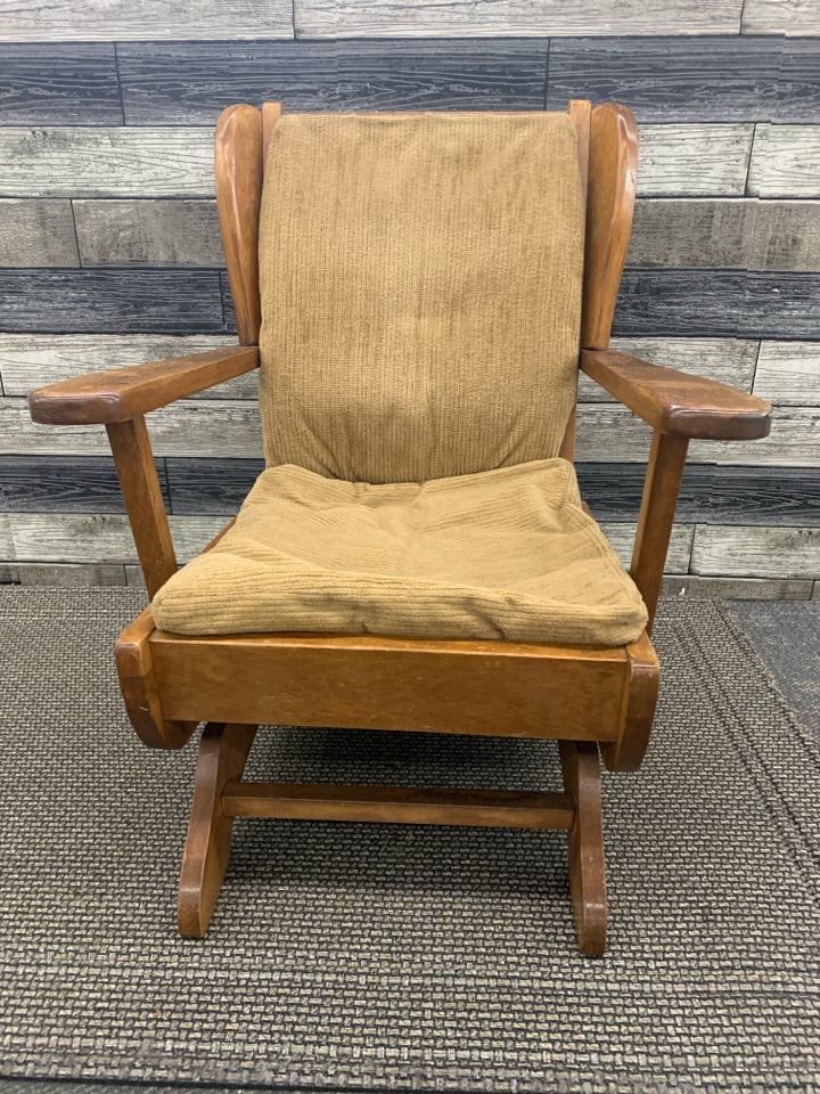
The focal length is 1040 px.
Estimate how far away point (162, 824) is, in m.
0.89
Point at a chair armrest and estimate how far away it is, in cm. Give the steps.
Position in the image: (138, 386)
Edges: (31, 414), (256, 357)
Apparent size = √((256 - 31)² + (414 - 357)²) = 232 px
Real size ≈ 15.8 cm
Distance from the camera = focal length · real size / apparent size = 1040 · 15.8 / 232 = 70.8 cm
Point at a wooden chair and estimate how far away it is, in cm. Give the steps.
Position in the image: (372, 659)
Edges: (202, 932), (577, 100)
Apparent size = √((577 - 202)² + (932 - 100)²) = 913 px
Real size ≈ 61.5 cm
Distance from the camera = focal length · real size / apparent size = 1040 · 61.5 / 913 = 70.1 cm
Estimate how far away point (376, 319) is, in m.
0.94
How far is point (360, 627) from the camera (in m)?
0.69
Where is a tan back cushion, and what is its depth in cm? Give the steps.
Position in the image: (420, 291)
Edges: (386, 479), (451, 116)
Apparent size = √((451 - 386)² + (479 - 116)²) = 369 px
Real size ≈ 33.3 cm
Distance from the camera = focal length · real size / apparent size = 1040 · 33.3 / 369 = 93.9 cm
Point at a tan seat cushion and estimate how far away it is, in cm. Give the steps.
Position in the image: (412, 562)
Edges: (163, 586), (617, 558)
Apparent size = √((617 - 163)² + (586 - 558)²) = 455 px
Real size ≈ 32.2 cm
Distance from the camera = focal length · real size / apparent size = 1040 · 32.2 / 455 = 73.6 cm
